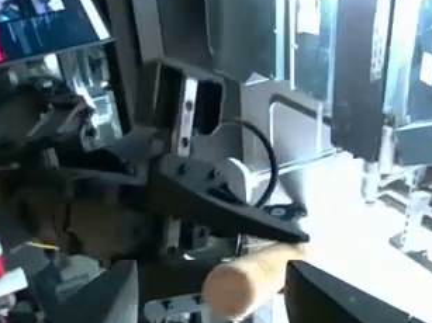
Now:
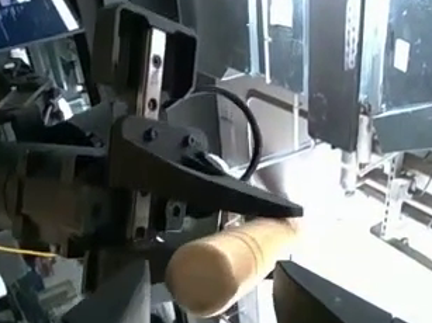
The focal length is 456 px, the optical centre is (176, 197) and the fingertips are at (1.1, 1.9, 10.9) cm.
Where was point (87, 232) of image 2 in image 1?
[129, 251]
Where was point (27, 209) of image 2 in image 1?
[73, 228]
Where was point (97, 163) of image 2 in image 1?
[137, 192]
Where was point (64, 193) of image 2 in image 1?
[107, 216]
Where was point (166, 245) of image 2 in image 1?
[194, 262]
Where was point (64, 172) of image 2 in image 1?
[107, 198]
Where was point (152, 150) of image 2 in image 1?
[184, 183]
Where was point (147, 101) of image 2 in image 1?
[180, 139]
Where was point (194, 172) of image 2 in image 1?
[220, 202]
